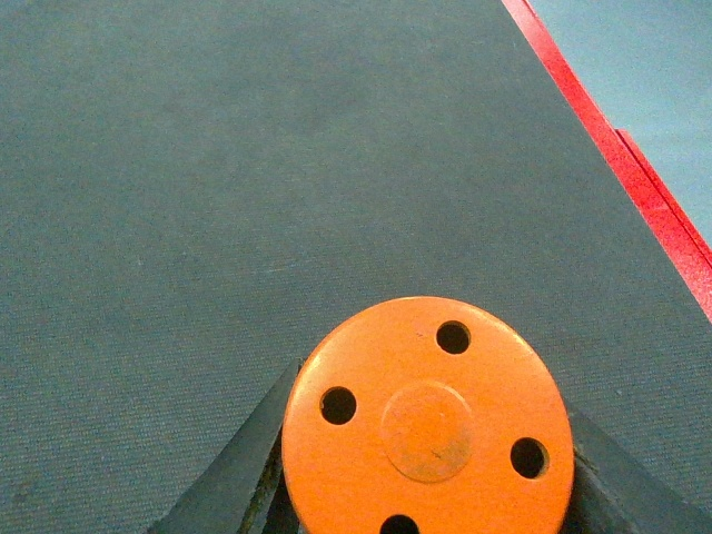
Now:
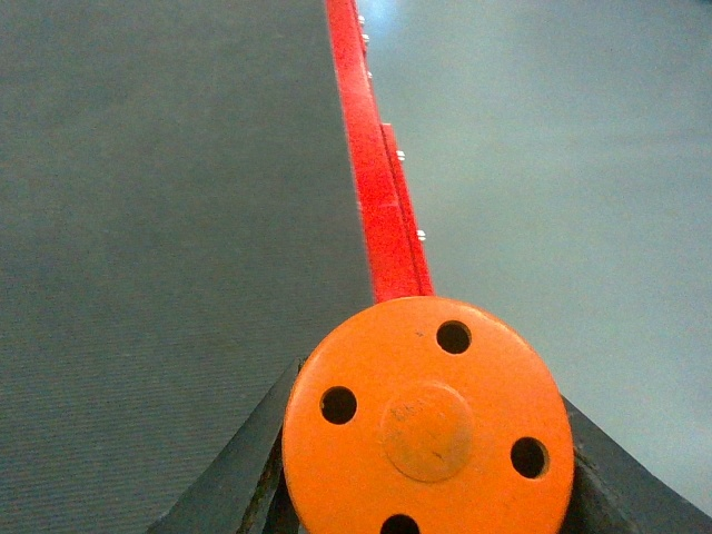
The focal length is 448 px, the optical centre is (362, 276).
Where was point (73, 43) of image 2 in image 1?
[288, 46]
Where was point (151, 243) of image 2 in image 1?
[451, 241]
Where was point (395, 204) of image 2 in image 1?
[665, 207]
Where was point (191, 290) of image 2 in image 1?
[511, 289]
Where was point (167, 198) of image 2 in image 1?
[446, 198]
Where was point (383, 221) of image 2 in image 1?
[663, 223]
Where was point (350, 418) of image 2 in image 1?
moved
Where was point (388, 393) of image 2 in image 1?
moved
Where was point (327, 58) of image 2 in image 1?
[536, 64]
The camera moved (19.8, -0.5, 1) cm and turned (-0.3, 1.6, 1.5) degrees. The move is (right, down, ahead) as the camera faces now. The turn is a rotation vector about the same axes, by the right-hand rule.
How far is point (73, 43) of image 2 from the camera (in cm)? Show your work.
In image 1: (288, 46)
Lens distortion: small
Without the rotation = (288, 46) rotated by (0.3, -1.6, -1.5) degrees = (269, 44)
Parallax in x = 269 - 73 = 196 px
Pixels from centre = 269 - 362 = -93 px
Depth = (focal length · move right - pixels from centre · move ahead) / parallax = (448 · 19.8 - (-93) · 1) / 196 = (8870.4 - (-93)) / 196 = 8963.4 / 196 = 45.7 cm
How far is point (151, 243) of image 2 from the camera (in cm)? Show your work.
In image 1: (451, 241)
Lens distortion: small
Without the rotation = (451, 241) rotated by (0.3, -1.6, -1.5) degrees = (437, 237)
Parallax in x = 437 - 151 = 286 px
Pixels from centre = 437 - 362 = 75 px
Depth = (focal length · move right - pixels from centre · move ahead) / parallax = (448 · 19.8 - 75 · 1) / 286 = (8870.4 - 75) / 286 = 8795.4 / 286 = 30.8 cm
